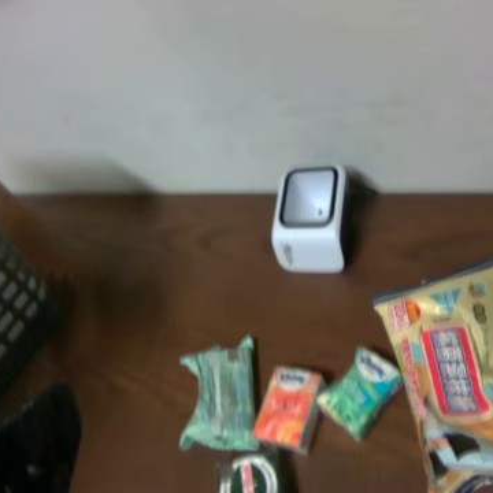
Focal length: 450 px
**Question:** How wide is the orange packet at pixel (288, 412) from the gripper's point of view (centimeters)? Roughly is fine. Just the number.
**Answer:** 6

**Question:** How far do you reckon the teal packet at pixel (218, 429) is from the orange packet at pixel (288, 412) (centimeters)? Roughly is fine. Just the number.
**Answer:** 7

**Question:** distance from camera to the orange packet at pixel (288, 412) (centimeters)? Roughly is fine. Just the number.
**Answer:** 43

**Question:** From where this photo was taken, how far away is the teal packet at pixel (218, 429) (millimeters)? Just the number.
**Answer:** 434

